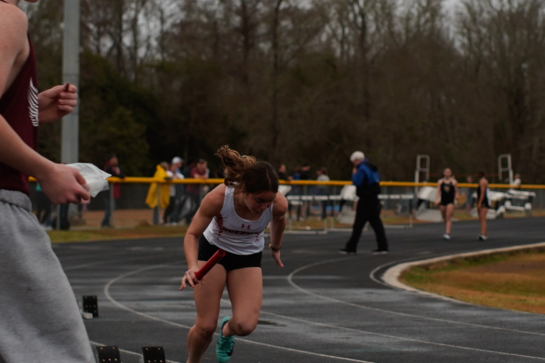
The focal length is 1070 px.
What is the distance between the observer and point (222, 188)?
6.67m

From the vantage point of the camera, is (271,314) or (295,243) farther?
(295,243)

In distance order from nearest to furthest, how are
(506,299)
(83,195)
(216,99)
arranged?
(83,195) < (506,299) < (216,99)

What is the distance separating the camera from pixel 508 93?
56791 mm

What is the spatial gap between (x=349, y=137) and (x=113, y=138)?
11.4m

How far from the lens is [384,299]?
43.0ft

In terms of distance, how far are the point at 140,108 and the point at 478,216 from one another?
20929 millimetres

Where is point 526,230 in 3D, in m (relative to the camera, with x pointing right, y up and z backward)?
(7.35, -1.43, -30.52)

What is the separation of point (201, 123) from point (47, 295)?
52191mm

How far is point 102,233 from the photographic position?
84.0ft

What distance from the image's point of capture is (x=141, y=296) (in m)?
13.3

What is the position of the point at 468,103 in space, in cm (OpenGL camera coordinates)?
(1006, 401, -5437)

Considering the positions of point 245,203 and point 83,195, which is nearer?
point 83,195

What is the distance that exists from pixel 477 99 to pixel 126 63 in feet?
60.7

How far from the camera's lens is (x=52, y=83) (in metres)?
46.0

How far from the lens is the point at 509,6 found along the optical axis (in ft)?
180

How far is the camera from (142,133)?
51.5 metres

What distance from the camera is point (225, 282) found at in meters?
6.88

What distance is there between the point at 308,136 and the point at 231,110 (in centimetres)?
383

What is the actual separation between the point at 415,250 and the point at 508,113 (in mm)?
36294

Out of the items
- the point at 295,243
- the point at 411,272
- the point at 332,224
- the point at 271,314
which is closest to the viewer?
the point at 271,314

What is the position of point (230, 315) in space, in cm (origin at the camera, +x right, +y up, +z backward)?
(-47, -150, -1201)

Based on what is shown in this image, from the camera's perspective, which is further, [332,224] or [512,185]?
[512,185]
